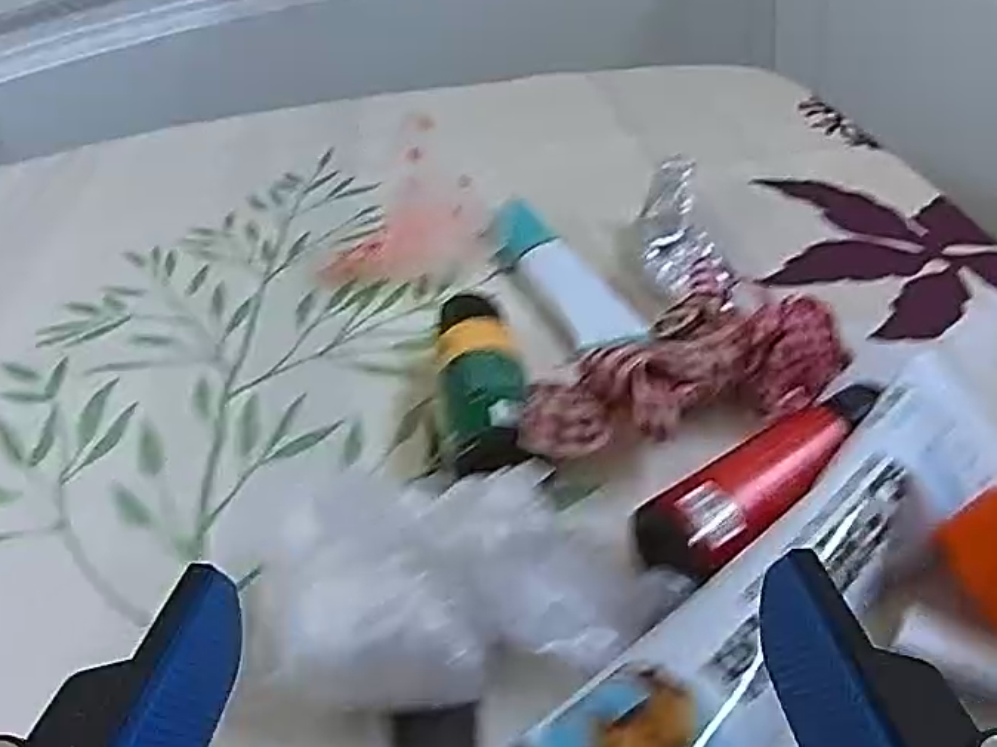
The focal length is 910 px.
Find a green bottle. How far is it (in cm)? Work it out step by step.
Pixel: (480, 383)
Endpoints: (437, 385), (528, 381)
Apparent size = sqrt((528 - 437)^2 + (385 - 381)^2) = 91 px
True size: about 2.2 cm
Depth = focal length * true size / apparent size = 910 * 2.2 / 91 = 22.0 cm
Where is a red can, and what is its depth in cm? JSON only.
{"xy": [753, 487], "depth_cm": 17.6}
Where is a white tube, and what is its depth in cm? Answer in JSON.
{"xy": [561, 280], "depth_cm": 27.8}
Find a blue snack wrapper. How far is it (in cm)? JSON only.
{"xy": [694, 687], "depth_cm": 12.9}
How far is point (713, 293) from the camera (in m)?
0.231
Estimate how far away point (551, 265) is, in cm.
28.5
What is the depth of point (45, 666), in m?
0.173
